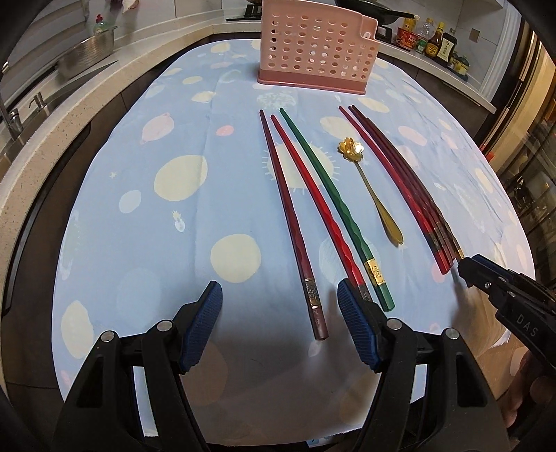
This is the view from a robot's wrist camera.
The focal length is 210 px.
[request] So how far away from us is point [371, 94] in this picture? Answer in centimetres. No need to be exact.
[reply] I'd estimate 30 centimetres.
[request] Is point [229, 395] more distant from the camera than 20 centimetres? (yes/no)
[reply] no
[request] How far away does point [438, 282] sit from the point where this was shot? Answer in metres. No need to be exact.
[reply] 0.14 metres.
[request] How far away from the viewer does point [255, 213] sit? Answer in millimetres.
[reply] Roughly 158 millimetres.
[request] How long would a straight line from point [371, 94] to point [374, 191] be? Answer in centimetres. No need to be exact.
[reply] The distance is about 24 centimetres.
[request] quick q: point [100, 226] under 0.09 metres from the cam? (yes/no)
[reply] no
